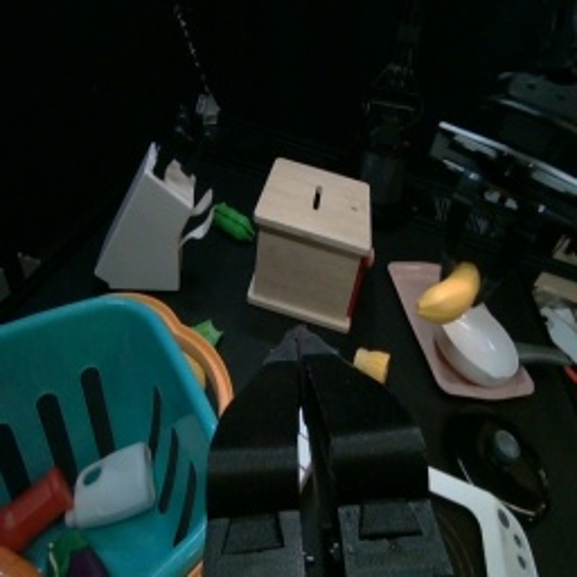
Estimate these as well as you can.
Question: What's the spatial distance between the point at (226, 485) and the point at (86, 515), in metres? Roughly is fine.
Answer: 0.30

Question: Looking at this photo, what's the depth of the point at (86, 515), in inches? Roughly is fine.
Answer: 11

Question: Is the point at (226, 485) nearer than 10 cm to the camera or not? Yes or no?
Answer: yes

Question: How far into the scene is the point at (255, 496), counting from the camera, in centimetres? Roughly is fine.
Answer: 6

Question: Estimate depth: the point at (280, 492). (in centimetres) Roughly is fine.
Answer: 6

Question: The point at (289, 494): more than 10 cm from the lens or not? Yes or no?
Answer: no

